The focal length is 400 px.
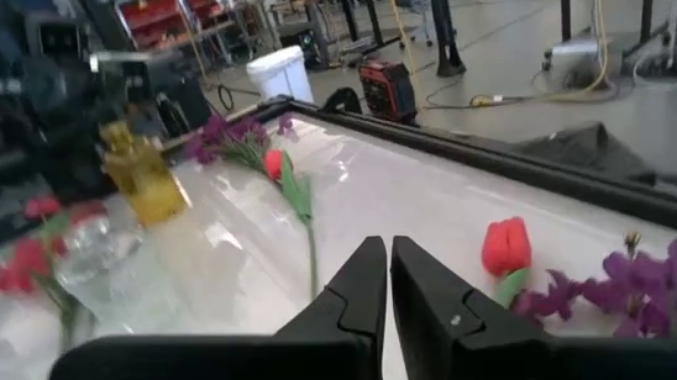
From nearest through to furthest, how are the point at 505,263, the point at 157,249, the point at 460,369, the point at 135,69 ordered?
the point at 460,369 → the point at 505,263 → the point at 157,249 → the point at 135,69

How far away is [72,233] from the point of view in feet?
1.04

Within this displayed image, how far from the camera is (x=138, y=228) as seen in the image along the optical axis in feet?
1.67

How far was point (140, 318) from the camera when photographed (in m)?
0.34

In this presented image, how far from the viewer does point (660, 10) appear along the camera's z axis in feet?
8.31

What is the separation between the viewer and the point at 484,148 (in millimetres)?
410

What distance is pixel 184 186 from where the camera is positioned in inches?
23.17

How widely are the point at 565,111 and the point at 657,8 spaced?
3.738 ft

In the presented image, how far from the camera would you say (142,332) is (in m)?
0.33

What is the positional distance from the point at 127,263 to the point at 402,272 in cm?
29.2

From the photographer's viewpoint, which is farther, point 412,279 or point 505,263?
point 505,263

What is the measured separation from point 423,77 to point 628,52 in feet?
5.06

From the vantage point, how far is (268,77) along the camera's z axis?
3222 mm

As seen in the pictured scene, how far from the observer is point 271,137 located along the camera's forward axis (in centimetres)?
67.7

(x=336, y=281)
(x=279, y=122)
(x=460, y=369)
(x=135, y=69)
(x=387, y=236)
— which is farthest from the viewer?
(x=279, y=122)

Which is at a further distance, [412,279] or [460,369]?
[412,279]

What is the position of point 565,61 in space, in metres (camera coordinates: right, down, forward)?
(1.642, -0.935, 2.801)

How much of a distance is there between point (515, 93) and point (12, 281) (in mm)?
2843

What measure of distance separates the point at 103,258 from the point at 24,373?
0.13 m

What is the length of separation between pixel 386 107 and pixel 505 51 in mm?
1323

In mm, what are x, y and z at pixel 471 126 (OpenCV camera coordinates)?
(847, -406, 2498)

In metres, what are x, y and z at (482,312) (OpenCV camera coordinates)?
(0.023, 0.020, 0.064)
